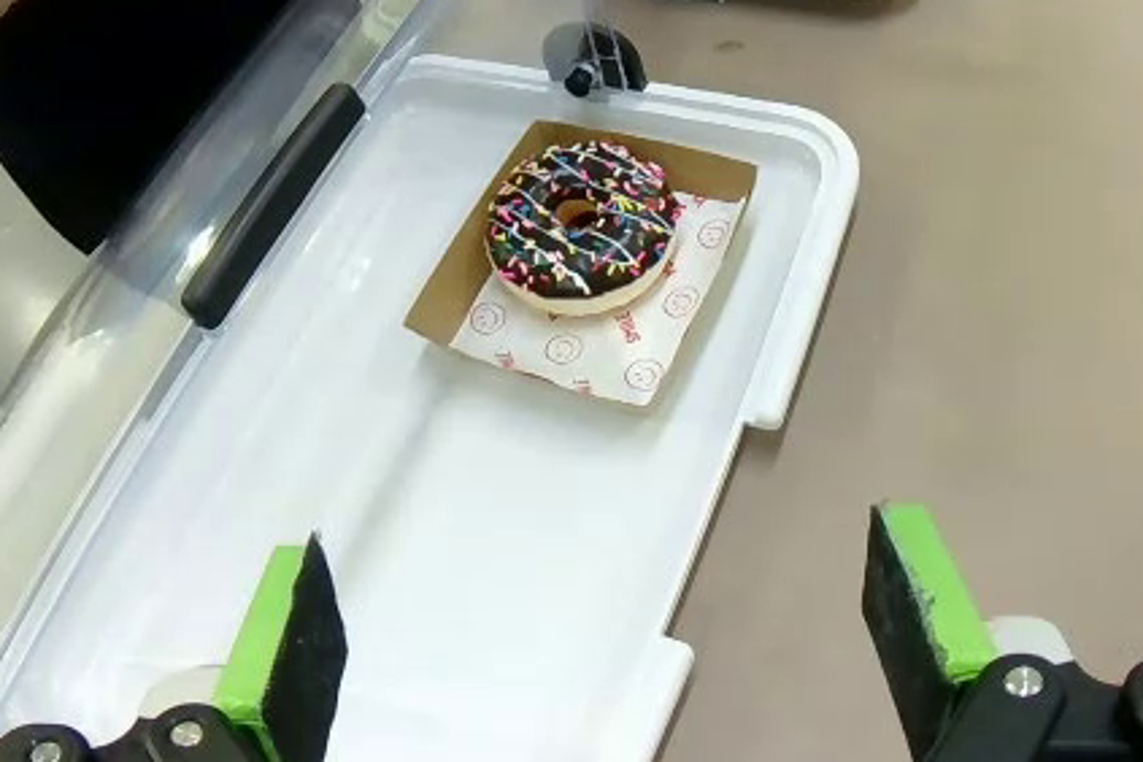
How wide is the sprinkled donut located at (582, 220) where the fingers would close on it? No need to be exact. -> ~9 cm
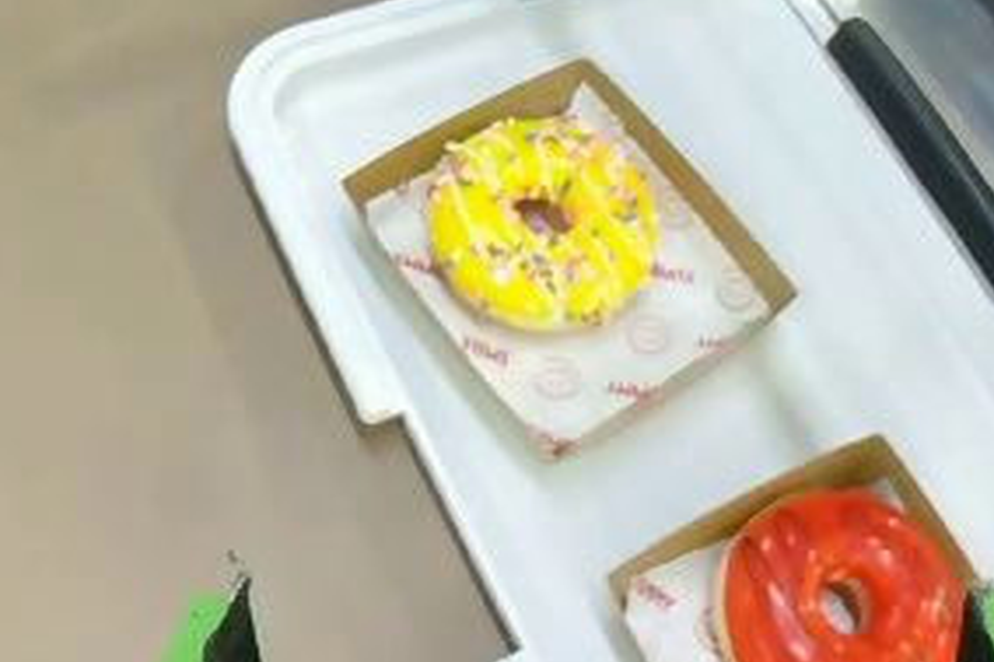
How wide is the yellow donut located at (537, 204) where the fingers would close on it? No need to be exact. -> ~9 cm
